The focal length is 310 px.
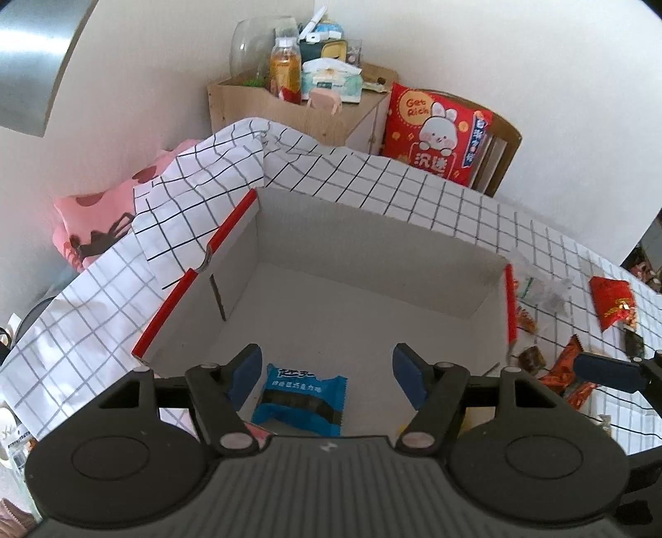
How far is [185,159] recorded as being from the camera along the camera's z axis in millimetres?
461

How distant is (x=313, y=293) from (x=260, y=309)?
0.207 ft

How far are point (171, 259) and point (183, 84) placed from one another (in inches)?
16.76

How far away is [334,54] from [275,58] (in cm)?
34.0

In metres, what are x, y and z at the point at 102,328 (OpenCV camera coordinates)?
(-0.256, 0.060, 0.281)

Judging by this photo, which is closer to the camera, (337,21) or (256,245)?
(256,245)

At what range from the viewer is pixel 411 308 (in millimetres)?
352

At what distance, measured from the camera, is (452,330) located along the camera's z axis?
1.106 ft

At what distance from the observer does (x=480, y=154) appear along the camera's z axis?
3.023ft

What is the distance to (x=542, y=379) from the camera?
27.8 cm

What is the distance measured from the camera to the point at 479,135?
86.6 cm

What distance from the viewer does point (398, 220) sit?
29.0 cm

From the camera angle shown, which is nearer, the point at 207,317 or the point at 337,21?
the point at 207,317

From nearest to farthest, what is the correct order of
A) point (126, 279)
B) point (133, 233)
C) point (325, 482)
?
point (325, 482) < point (126, 279) < point (133, 233)

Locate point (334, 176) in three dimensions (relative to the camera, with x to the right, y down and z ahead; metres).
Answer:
(0.012, -0.170, 0.514)

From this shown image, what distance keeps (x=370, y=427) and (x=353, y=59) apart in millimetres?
1012

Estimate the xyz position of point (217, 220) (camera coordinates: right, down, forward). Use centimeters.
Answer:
(-15.5, -7.8, 41.2)

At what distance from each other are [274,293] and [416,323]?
16.5 centimetres

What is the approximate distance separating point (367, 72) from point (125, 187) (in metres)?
0.848

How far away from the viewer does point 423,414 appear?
0.069m

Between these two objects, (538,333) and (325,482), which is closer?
(325,482)

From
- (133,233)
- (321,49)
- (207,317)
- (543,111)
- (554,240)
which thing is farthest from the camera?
(543,111)

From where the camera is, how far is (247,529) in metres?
0.035
